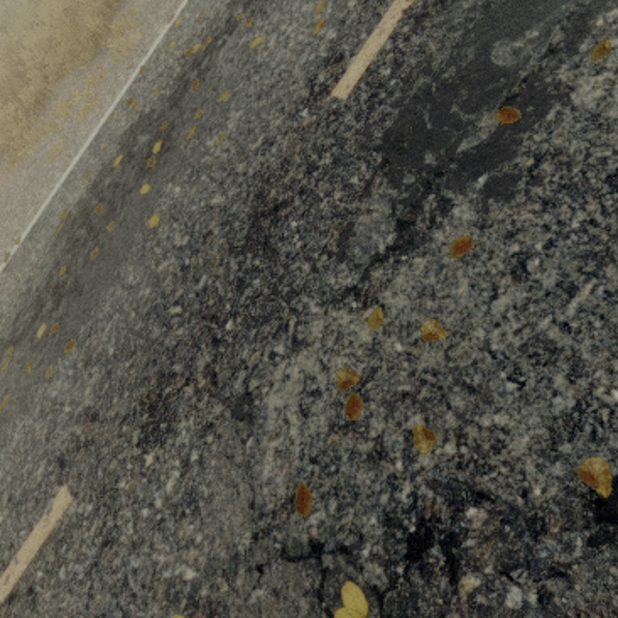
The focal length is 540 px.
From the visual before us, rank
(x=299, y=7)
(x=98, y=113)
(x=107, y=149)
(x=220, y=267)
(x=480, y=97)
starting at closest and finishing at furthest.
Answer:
(x=480, y=97)
(x=220, y=267)
(x=299, y=7)
(x=107, y=149)
(x=98, y=113)

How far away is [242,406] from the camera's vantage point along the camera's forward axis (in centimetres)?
340

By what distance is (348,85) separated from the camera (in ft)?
12.5

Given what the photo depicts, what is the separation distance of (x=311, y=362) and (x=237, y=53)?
330cm

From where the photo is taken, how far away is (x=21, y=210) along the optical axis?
719cm

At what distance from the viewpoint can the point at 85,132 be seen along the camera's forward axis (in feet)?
22.6

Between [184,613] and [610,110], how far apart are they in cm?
350

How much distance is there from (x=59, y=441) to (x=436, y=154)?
355cm

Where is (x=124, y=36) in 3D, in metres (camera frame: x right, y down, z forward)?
(-2.67, -3.94, 7.35)

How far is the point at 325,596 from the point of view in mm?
2752

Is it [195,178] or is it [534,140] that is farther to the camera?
[195,178]

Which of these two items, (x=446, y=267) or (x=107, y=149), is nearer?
(x=446, y=267)

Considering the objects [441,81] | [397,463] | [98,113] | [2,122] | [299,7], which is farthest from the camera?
[2,122]

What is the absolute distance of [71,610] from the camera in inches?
144

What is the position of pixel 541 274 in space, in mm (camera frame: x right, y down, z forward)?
(1120, -180, 2632)

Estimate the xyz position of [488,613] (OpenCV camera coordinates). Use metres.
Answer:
(0.73, 1.22, 2.36)

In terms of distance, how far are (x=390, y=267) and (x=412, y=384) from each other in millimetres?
683

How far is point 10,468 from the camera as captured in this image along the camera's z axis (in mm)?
4615

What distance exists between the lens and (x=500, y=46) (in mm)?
3163

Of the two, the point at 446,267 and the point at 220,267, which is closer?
the point at 446,267

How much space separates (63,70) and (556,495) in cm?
892

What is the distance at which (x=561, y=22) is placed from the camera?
298cm

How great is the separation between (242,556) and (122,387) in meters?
1.66
